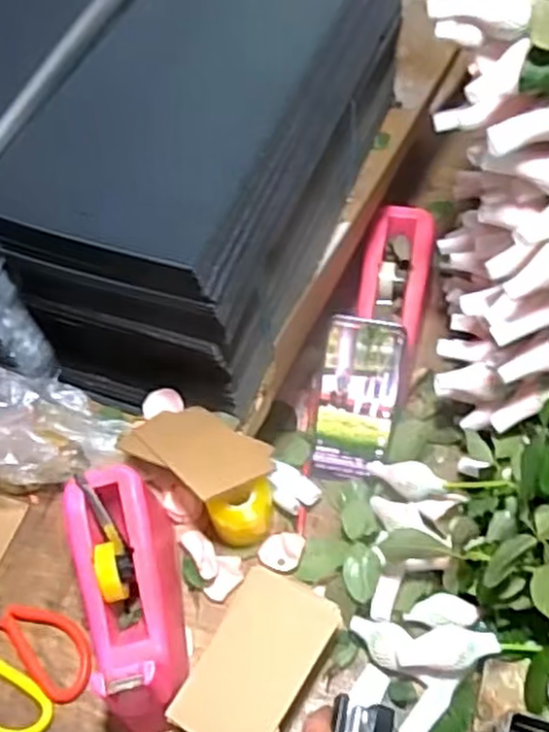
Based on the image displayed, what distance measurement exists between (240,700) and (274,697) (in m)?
0.027

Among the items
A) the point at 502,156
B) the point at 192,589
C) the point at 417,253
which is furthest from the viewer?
the point at 417,253

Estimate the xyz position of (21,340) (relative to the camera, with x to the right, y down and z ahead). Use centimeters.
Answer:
(-25.4, -2.5, 73.2)

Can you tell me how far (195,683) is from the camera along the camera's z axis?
1.871 feet

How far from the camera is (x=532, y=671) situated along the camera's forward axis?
565 millimetres

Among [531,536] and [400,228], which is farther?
[400,228]

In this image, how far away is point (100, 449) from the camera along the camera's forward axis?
72.4 cm

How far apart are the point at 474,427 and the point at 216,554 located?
0.268 m

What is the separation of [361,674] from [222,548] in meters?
0.175

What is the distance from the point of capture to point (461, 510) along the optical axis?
24.82 inches

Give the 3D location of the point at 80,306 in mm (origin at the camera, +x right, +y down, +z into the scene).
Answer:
(-186, -57, 699)

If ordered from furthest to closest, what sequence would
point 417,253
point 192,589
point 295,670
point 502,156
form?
point 417,253, point 192,589, point 295,670, point 502,156

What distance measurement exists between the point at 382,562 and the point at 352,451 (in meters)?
0.120

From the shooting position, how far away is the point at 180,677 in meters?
0.578

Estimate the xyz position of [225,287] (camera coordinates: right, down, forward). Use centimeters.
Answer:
(-4.1, -6.6, 62.0)

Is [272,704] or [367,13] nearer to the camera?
[272,704]

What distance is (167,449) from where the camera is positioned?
0.680 m

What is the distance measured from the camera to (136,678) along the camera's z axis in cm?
52.9

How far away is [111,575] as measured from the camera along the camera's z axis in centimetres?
58.6

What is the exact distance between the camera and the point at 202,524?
69.2cm

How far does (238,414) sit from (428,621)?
0.268m

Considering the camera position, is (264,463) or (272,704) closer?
(272,704)

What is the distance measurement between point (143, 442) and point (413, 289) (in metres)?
0.314
